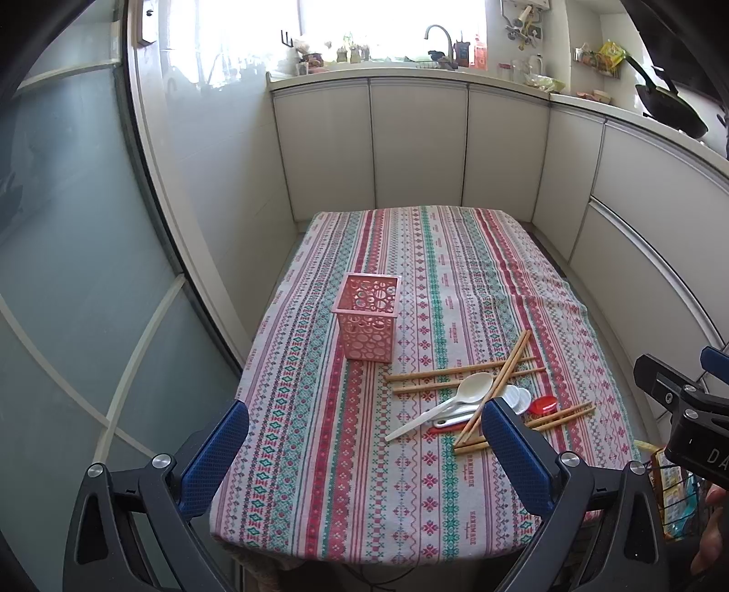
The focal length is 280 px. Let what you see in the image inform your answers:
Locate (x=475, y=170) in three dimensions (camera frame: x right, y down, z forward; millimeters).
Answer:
(491, -668, 1060)

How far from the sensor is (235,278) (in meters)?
0.76

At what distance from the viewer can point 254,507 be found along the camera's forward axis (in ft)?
0.83

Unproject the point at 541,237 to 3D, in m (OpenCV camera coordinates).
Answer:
(0.892, -0.416, 1.184)

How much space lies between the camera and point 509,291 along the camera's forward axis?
1.635 ft

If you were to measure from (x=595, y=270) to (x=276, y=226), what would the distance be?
4.151 feet

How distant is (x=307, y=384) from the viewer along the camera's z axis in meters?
0.38

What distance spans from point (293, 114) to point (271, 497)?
1258 millimetres

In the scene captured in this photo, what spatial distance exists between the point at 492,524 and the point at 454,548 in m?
0.05

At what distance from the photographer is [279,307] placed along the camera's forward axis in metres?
0.49

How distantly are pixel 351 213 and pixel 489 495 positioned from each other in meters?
0.73

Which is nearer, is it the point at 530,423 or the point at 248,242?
the point at 530,423

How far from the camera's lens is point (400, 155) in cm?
104.1

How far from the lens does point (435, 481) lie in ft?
0.91

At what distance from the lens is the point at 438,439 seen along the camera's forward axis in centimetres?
31.3

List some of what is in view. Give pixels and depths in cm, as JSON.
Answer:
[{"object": "table", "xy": [319, 501], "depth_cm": 26.3}, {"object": "red spoon", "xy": [542, 404], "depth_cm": 31.9}, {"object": "pink basket", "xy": [368, 321], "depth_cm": 33.9}]

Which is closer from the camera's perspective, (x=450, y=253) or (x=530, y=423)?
(x=530, y=423)

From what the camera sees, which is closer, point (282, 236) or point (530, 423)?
point (530, 423)
